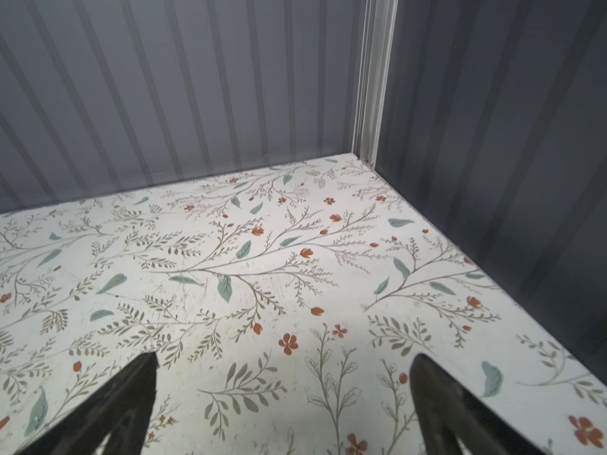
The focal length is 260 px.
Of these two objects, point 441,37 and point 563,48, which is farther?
point 441,37

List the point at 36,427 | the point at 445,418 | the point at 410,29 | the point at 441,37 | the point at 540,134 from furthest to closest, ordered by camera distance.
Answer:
1. the point at 410,29
2. the point at 441,37
3. the point at 540,134
4. the point at 36,427
5. the point at 445,418

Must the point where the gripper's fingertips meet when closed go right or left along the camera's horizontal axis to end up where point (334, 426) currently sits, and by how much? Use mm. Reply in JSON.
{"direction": "right", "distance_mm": 27}

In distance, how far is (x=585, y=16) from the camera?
0.213 meters

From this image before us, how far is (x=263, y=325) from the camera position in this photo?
238 millimetres

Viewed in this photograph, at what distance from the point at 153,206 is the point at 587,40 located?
0.509 metres

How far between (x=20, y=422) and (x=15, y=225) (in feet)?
1.093

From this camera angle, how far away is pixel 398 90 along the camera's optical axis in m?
0.419

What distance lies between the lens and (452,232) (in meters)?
0.370

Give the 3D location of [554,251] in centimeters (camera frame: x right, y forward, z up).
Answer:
(23.5, 26.1, -2.1)

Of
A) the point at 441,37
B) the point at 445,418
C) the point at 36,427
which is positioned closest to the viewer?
the point at 445,418

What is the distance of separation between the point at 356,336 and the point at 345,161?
348 millimetres

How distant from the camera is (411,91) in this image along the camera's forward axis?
1.300 feet

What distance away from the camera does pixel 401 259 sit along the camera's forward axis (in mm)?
301

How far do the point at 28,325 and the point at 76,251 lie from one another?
0.340 ft

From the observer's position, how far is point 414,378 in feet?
0.323

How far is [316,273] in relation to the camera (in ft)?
0.937

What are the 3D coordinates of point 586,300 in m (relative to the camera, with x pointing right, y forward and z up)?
(0.246, 0.244, -0.059)

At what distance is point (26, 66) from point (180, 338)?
42.2 centimetres

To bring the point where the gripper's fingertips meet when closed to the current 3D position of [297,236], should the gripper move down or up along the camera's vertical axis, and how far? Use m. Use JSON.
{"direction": "up", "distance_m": 0.038}

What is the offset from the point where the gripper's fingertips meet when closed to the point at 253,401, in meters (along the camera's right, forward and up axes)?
(-0.031, 0.095, -0.073)

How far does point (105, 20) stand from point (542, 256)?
0.579 meters

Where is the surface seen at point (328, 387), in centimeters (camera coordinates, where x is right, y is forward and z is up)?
(1.8, 20.0, -11.5)

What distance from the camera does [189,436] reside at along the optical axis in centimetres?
17.4

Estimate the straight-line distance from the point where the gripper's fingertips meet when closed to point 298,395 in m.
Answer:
0.122

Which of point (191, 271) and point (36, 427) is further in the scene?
point (191, 271)
